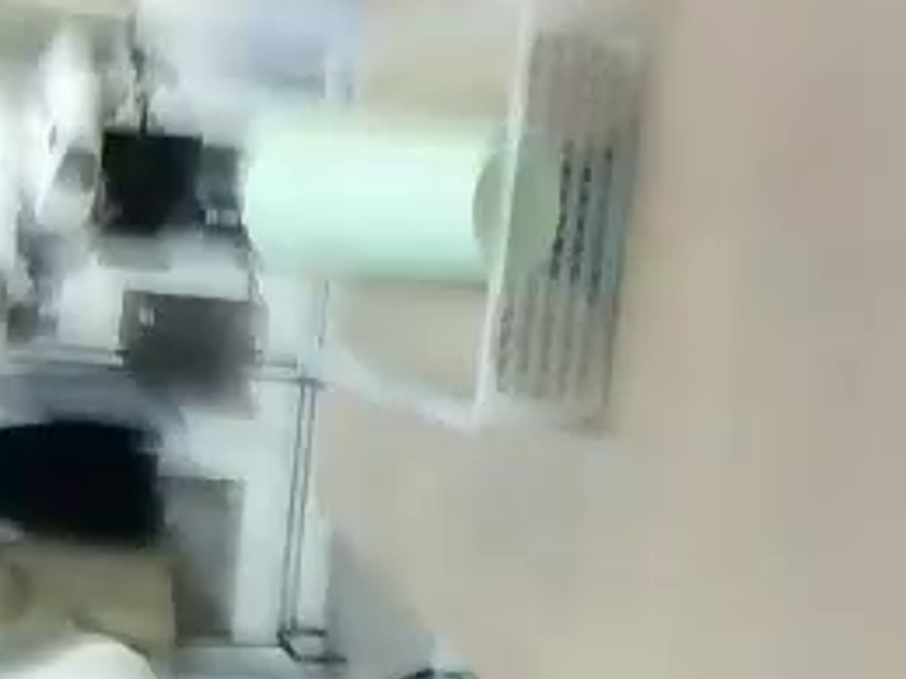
The camera is separated from the mint cup by 24.2 inches.
The camera sees the basket at a depth of 23.2 inches.
The physical width of the mint cup comes out to 3.1 inches.
